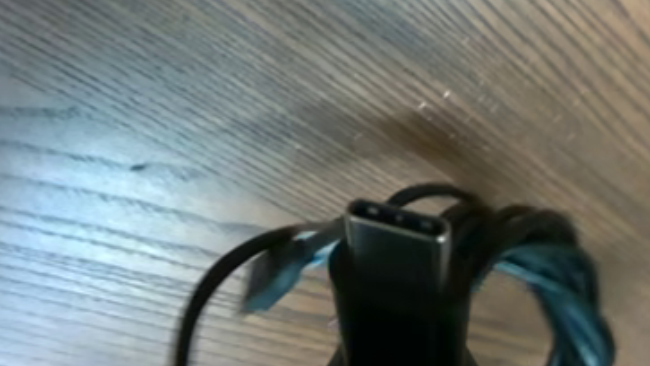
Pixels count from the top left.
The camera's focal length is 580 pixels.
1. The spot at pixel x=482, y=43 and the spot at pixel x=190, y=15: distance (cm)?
10.6 cm.
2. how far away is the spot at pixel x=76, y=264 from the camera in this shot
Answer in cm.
24.9 cm.
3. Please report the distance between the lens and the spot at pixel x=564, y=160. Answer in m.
0.250 m.
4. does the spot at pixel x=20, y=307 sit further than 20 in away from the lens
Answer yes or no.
No.
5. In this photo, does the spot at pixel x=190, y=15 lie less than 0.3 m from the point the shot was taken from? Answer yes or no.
Yes.
